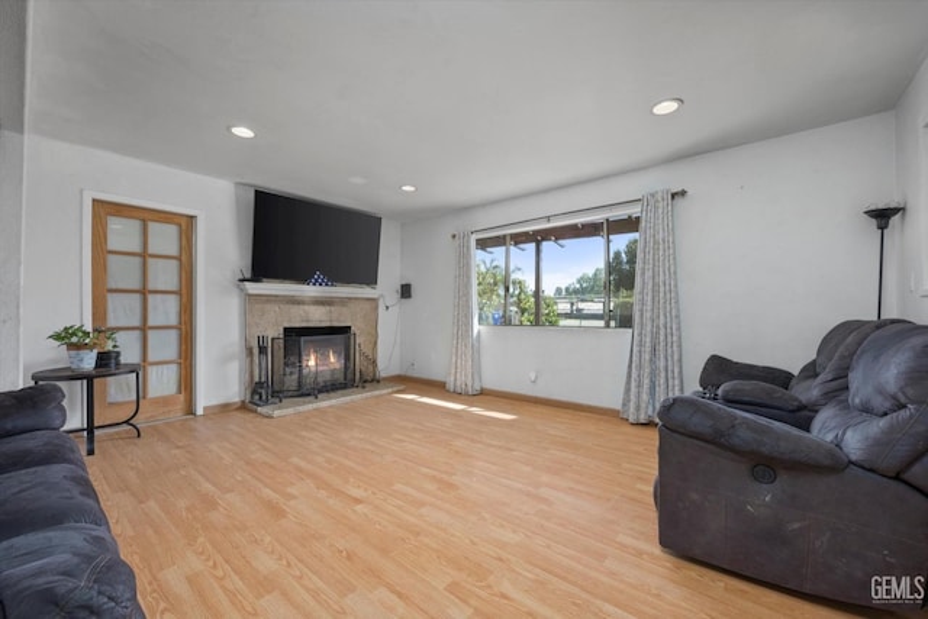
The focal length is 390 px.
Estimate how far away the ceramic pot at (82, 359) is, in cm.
291.4
